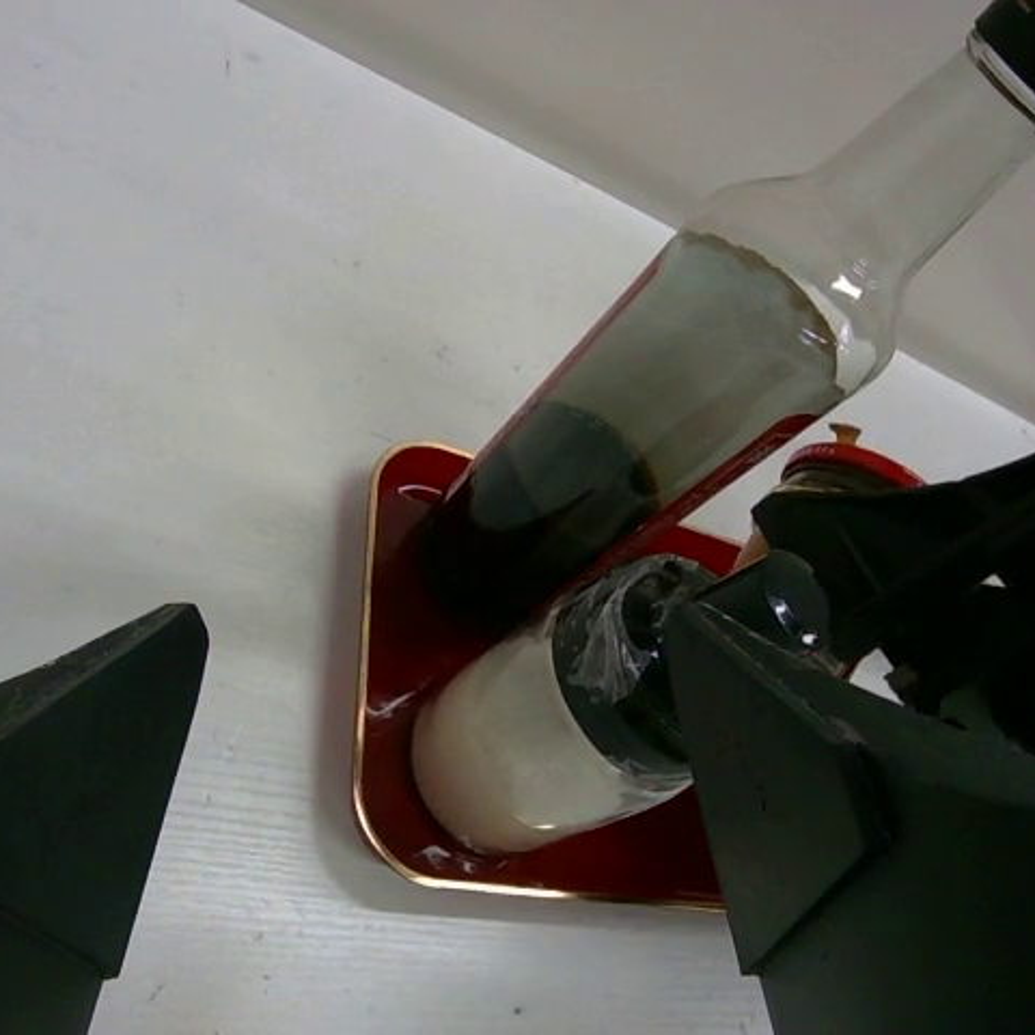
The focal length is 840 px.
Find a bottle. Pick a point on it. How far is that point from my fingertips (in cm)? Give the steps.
Where the fingertips would meet: pixel (431, 623), depth ≈ 14.9 cm
Bottle: pixel (760, 318), depth ≈ 20.3 cm
Forward = object depth − fingertip depth = 20.3 − 14.9 = 5.4 cm
Right of the fingertips ≈ 7.8 cm
Down from the fingertips ≈ -6.8 cm
Total distance = √(forward² + right² + down²) = √(5.4² + 7.8² + (-6.8)²) = 11.7 cm
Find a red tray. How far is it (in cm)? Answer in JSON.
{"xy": [650, 857], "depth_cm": 31.3}
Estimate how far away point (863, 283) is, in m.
0.20
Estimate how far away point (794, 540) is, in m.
0.30
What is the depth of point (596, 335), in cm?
24.6
